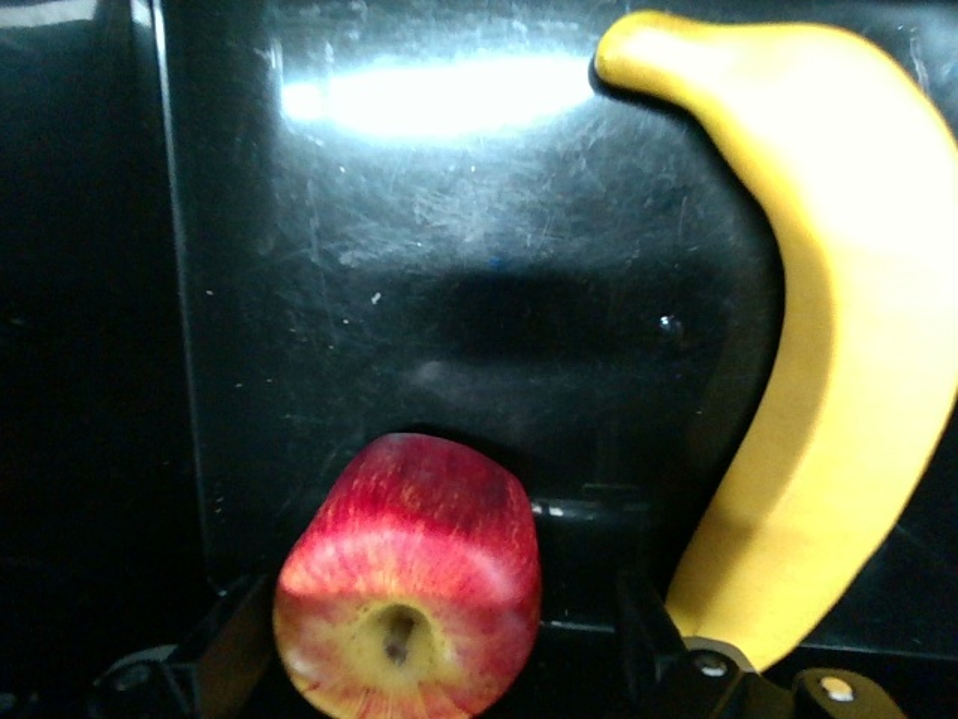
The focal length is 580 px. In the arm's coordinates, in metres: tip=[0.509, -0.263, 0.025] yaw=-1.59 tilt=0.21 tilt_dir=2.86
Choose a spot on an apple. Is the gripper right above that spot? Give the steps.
Apple: pixel (410, 583)
Going straight down, the gripper lands at: (447, 585)
Error right in the image ~ -0.003 m
Error up in the image ~ 0.024 m
Image right, in the arm's axes = (cos(yaw), sin(yaw)) = (cos(-1.59), sin(-1.59)) = (-0.019, -1.000)
Image up, in the arm's axes = (-sin(yaw), cos(yaw)) = (1.000, -0.019)
Move = error right * image right + error up * image up = -0.003 * (-0.019, -1.000) + 0.024 * (1.000, -0.019) = (0.024, 0.003) m
Goal = tip + move = (0.509, -0.263) + (0.024, 0.003) = (0.533, -0.260) m
Distance to move = sqrt(0.024**2 + 0.003**2) = 0.024 m
Lined up (within 0.02 m)? 0.024 >= 0.02, so no
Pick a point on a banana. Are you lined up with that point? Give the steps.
Banana: pixel (846, 156)
Going straight down, the gripper lands at: (447, 585)
Error right in the image ~ 0.093 m
Error up in the image ~ 0.113 m
Image right, in the arm's axes = (cos(yaw), sin(yaw)) = (cos(-1.59), sin(-1.59)) = (-0.019, -1.000)
Image up, in the arm's axes = (-sin(yaw), cos(yaw)) = (1.000, -0.019)
Move = error right * image right + error up * image up = 0.093 * (-0.019, -1.000) + 0.113 * (1.000, -0.019) = (0.111, -0.095) m
Goal = tip + move = (0.509, -0.263) + (0.111, -0.095) = (0.620, -0.358) m
Distance to move = sqrt(0.111**2 + (-0.095)**2) = 0.146 m
Lined up (within 0.02 m)? 0.146 >= 0.02, so no
